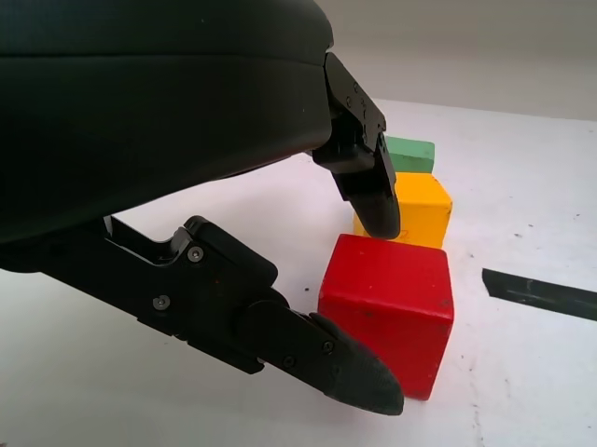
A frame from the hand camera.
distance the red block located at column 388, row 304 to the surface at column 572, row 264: 17.6 centimetres.
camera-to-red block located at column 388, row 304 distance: 12.8 centimetres.
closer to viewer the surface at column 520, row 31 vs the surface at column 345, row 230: The surface at column 345, row 230.
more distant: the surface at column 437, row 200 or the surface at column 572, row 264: The surface at column 572, row 264.
